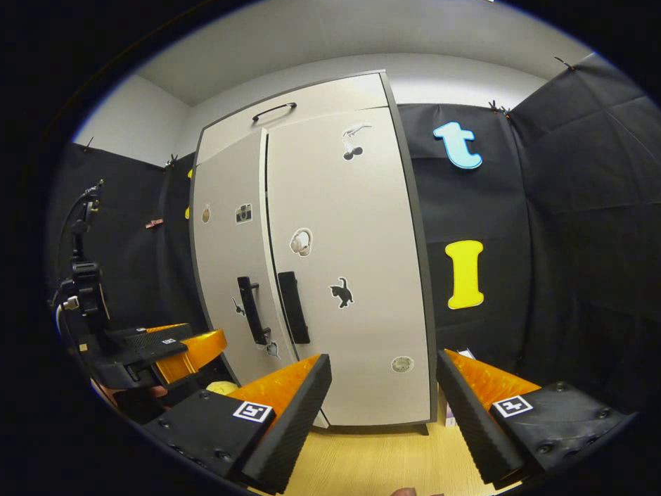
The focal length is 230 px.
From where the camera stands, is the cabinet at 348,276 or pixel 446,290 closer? The cabinet at 348,276 is closer to the camera.
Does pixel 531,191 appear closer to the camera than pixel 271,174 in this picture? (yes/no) no
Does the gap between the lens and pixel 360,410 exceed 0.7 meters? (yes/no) no
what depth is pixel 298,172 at Estimated at 0.382 meters.
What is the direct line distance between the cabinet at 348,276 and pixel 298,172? I'd say 0.225 meters.
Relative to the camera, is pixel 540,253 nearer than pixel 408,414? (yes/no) no
